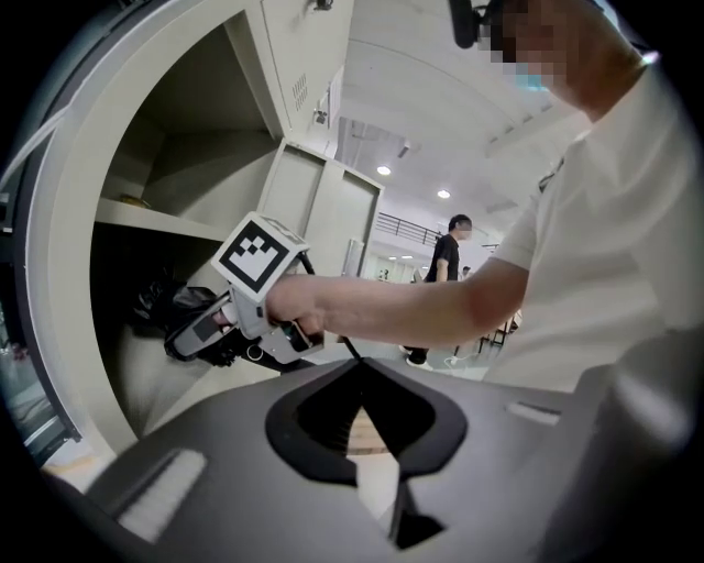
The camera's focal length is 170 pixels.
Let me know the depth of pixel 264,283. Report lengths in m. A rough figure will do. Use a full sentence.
Seen from the camera, pixel 264,283 lies at a depth of 0.14 m.
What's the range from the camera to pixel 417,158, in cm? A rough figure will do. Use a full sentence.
Pixel 417,158 sits 376 cm from the camera.
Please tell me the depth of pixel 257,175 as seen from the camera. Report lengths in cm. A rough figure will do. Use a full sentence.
From where the picture was taken, pixel 257,175 is about 26 cm away.
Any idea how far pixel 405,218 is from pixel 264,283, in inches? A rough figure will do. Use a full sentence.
The actual distance between pixel 405,218 and pixel 264,283 is close to 259 in.
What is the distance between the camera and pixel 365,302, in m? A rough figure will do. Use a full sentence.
The z-distance from the camera to pixel 365,302 is 0.18 m.
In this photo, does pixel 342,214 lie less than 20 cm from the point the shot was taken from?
no
